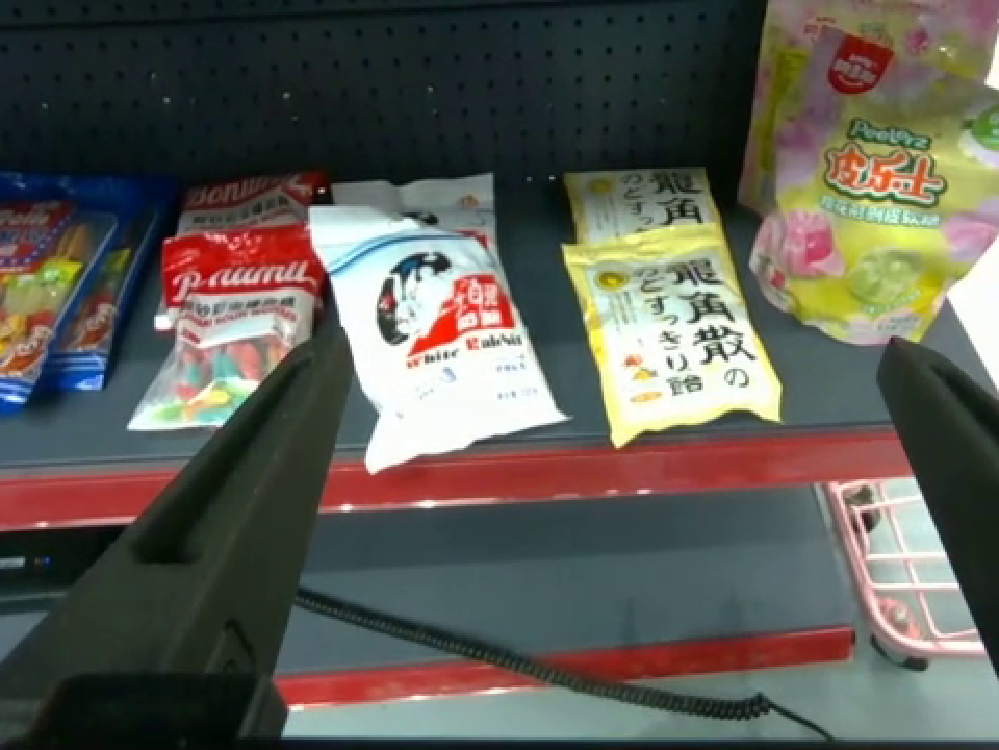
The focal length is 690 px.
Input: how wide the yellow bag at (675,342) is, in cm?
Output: Probably around 11.9cm.
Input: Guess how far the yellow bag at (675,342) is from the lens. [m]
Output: 0.488m or so.
